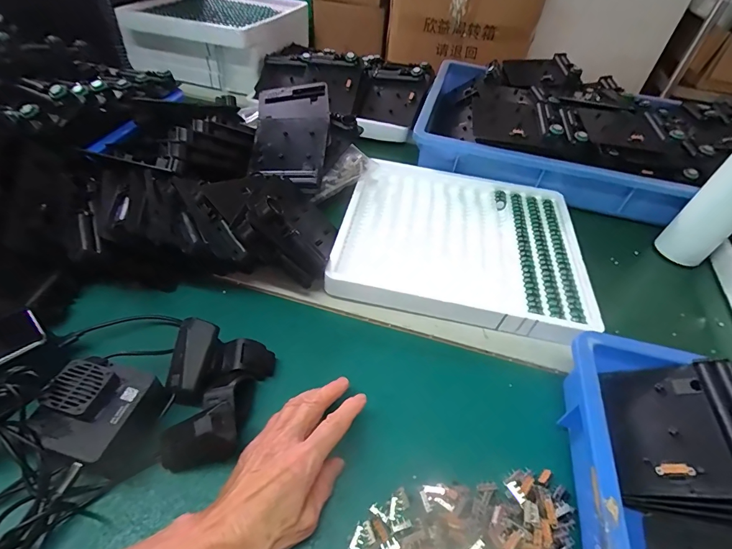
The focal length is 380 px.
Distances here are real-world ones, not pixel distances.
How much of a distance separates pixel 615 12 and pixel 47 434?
238.5 cm

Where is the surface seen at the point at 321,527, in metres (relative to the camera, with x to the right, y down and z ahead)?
(-0.035, 0.197, 0.298)

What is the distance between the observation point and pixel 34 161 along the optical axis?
0.430m

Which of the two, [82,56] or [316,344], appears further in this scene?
[82,56]

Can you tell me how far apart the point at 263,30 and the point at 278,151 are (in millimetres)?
399

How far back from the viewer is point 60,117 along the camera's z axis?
47.9 centimetres

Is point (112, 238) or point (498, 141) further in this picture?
point (498, 141)

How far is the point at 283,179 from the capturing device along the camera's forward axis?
527mm

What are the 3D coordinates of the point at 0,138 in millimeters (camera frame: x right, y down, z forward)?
(-392, -147, 412)

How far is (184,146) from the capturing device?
473mm

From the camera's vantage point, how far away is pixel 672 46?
171.6 cm

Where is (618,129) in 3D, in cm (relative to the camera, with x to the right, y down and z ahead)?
(39.8, -22.9, 60.4)

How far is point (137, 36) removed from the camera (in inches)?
31.17

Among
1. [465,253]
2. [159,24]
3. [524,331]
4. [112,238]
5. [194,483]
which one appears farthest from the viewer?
[159,24]

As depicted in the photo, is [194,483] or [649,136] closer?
[194,483]

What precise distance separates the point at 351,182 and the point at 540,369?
0.360 metres

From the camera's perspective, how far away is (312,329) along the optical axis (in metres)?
0.432

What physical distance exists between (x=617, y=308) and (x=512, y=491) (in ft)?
1.493

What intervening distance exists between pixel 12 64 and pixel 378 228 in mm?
562

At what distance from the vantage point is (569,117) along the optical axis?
2.066ft

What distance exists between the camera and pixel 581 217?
65.4cm

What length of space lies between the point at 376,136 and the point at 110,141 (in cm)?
40.3

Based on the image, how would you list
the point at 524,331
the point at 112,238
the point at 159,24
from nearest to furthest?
the point at 112,238
the point at 524,331
the point at 159,24
